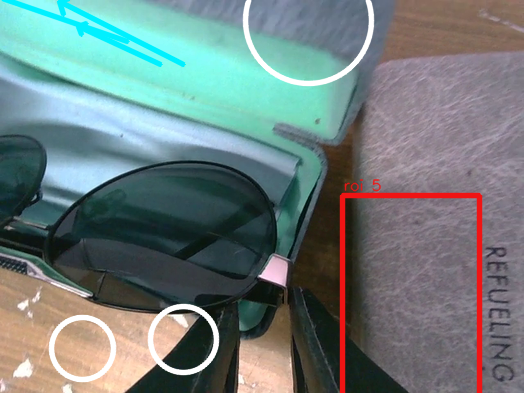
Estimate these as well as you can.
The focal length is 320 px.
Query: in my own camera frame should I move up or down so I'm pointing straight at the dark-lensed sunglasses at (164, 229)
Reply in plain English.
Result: Camera frame says up.
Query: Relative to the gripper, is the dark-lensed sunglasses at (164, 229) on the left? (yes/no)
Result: yes
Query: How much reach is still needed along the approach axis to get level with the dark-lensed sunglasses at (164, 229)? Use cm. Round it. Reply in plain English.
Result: About 1 cm along the axis.
